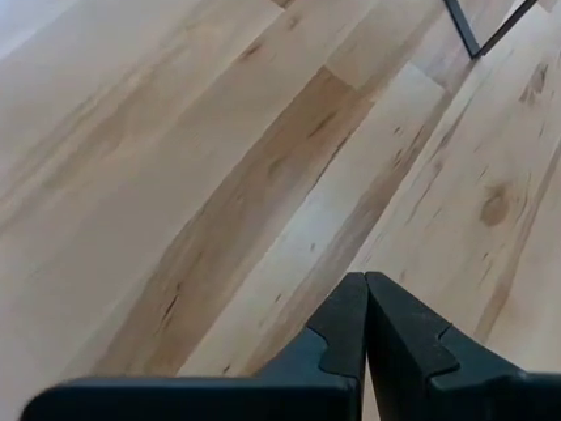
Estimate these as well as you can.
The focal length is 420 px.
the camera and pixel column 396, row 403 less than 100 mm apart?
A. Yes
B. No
A
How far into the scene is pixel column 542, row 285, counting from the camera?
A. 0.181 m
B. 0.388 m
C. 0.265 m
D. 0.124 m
C
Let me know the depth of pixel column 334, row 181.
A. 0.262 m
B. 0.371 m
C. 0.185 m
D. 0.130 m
A
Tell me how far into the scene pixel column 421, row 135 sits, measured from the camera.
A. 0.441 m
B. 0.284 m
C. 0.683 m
B
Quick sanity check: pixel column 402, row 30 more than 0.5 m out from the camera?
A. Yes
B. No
B
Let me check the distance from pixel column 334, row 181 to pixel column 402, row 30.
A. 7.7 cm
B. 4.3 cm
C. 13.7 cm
C
